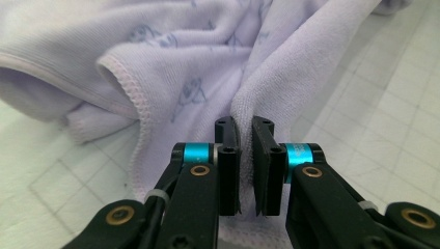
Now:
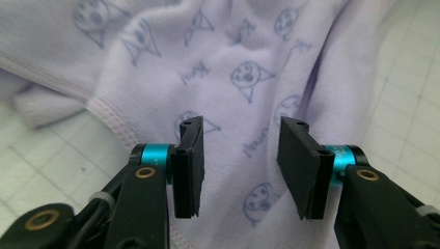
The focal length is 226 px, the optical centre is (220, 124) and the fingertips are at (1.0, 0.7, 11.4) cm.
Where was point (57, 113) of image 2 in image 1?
[103, 130]
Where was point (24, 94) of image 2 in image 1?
[76, 113]
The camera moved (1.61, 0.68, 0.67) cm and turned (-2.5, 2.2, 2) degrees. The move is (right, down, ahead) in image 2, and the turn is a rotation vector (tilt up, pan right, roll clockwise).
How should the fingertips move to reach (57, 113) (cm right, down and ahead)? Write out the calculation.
In image 1: (103, 130)
Lens distortion: small
Corrected for the turn = (103, 130) rotated by (2.5, -2.2, -2) degrees = (92, 124)
Parallax in x = 92 - 57 = 35 px
Pixels from centre = 92 - 220 = -128 px
Depth = (focal length · move right - pixels from centre · move ahead) / parallax = (226 · 1.61 - (-128) · 0.67) / 35 = (363.86 - (-85.76)) / 35 = 449.62 / 35 = 12.8 cm
Right of the camera = (x - centre x) · depth / focal length = (57 - 220) · 12.8 / 226 = -9.2 cm
Down from the camera = (y - centre y) · depth / focal length = (113 - 124) · 12.8 / 226 = -0.6 cm
From the fingertips = (right, down, depth) - fingertips = (-9.2, -0.6, 12.8) - (1.0, 0.7, 11.4) = (-10.2, -1.3, 1.4) cm
Would the fingertips close on that exact spot? no
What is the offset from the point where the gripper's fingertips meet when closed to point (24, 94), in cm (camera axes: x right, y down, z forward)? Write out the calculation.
In image 1: (76, 113)
Lens distortion: small
Corrected for the turn = (76, 113) rotated by (2.5, -2.2, -2) degrees = (63, 108)
Parallax in x = 63 - 24 = 39 px
Pixels from centre = 63 - 220 = -157 px
Depth = (focal length · move right - pixels from centre · move ahead) / parallax = (226 · 1.61 - (-157) · 0.67) / 39 = (363.86 - (-105.19)) / 39 = 469.05 / 39 = 12.0 cm
Right of the camera = (x - centre x) · depth / focal length = (24 - 220) · 12.0 / 226 = -10.4 cm
Down from the camera = (y - centre y) · depth / focal length = (94 - 124) · 12.0 / 226 = -1.6 cm
From the fingertips = (right, down, depth) - fingertips = (-10.4, -1.6, 12.0) - (1.0, 0.7, 11.4) = (-11.4, -2.3, 0.6) cm
Would the fingertips close on that exact spot? no
